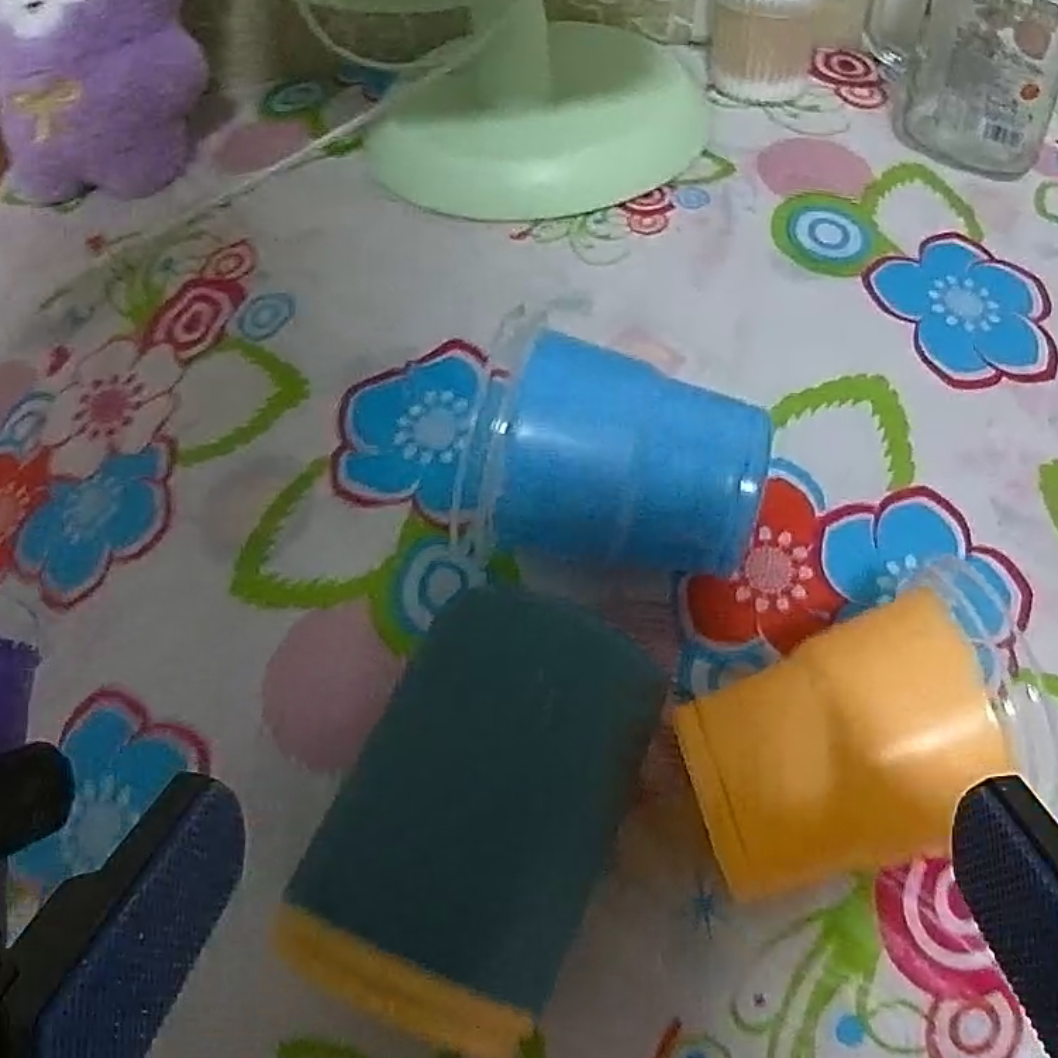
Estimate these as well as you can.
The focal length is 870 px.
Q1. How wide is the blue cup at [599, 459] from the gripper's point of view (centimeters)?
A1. Roughly 7.9 centimeters.

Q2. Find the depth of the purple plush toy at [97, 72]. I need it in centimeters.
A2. Roughly 34.1 centimeters.

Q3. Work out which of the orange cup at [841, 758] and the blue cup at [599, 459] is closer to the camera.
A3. The orange cup.

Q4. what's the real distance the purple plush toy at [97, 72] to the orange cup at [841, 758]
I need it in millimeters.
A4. Roughly 448 millimeters.

